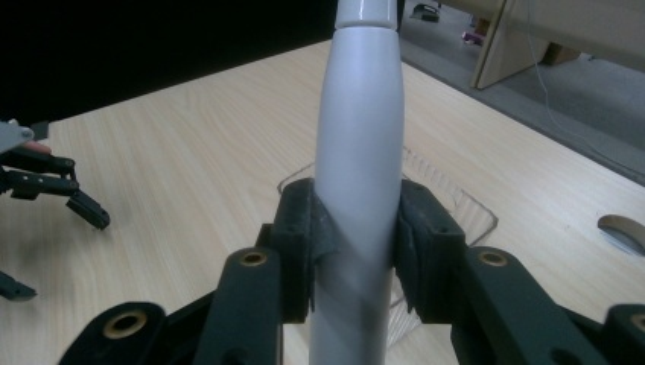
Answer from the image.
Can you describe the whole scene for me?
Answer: A black two-jaw gripper holds a smooth, whitish cylindrical object upright over a light wood-grain table, with a clear ridged container behind it. Part of another dark mechanical gripper or hand is visible at the left. Past the table's edge there is a grey floor with a cable and some furniture.
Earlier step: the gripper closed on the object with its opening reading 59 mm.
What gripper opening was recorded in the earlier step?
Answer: 59 mm
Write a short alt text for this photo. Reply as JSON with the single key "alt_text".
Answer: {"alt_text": "A black robot gripper holding a smooth, pale cylindrical object above a light wood tabletop"}
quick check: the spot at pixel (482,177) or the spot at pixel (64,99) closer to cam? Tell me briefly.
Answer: The nearer one is the spot at pixel (482,177).
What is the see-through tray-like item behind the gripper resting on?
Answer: The see-through item is resting on the light wood tabletop.
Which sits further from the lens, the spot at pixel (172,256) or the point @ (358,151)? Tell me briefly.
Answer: The farther one is the spot at pixel (172,256).
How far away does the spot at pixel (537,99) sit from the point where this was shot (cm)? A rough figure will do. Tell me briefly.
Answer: About 153 cm from the camera.
